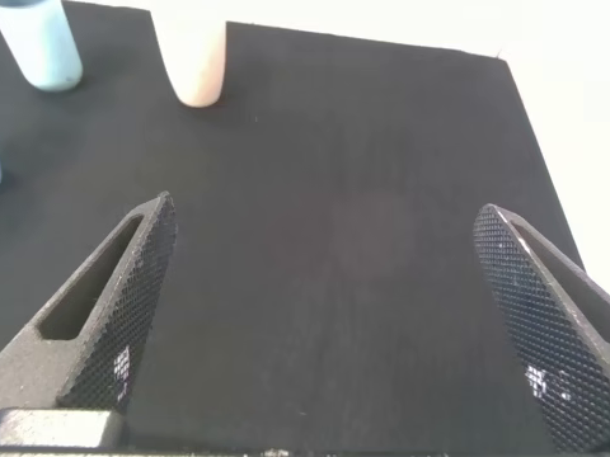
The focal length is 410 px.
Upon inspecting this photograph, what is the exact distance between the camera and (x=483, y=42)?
0.648 m

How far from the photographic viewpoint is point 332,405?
0.976 feet

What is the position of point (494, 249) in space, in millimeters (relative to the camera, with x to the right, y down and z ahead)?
(55, 6, 121)

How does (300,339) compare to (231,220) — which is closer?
(300,339)

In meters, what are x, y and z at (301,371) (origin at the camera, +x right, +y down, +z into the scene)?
(-0.003, 0.108, 0.312)

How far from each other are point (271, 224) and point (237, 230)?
0.111ft

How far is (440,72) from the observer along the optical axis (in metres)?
0.607

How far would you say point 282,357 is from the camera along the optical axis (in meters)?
0.317

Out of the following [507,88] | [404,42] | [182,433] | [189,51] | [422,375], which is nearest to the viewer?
[182,433]

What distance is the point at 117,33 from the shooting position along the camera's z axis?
1.989 ft

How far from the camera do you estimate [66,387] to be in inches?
2.70

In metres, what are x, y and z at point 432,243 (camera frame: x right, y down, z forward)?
(0.123, 0.014, 0.401)

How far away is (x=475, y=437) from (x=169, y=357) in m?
0.231

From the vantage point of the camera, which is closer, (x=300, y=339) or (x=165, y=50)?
(x=300, y=339)

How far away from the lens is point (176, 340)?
0.317 metres

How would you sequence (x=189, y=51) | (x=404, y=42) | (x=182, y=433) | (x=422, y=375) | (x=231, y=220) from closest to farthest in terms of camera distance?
(x=182, y=433), (x=422, y=375), (x=231, y=220), (x=189, y=51), (x=404, y=42)

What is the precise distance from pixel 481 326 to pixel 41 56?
0.537m

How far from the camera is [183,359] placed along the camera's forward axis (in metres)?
0.308

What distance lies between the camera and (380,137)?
498 mm

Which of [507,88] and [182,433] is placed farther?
[507,88]

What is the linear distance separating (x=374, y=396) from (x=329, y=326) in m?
0.063

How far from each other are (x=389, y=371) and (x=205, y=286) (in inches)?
6.52

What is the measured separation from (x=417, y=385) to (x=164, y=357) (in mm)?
193
